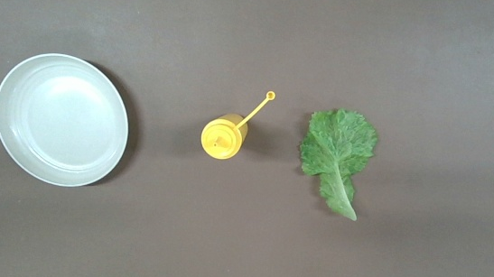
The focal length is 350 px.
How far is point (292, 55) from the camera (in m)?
0.526
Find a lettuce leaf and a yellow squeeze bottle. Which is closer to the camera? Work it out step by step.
Lettuce leaf: at (340, 142), depth ≈ 53.5 cm
Yellow squeeze bottle: at (223, 135), depth ≈ 39.8 cm
Comparison: 39.8 < 53.5
Answer: yellow squeeze bottle
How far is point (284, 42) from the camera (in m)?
0.522
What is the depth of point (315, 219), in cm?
58.1
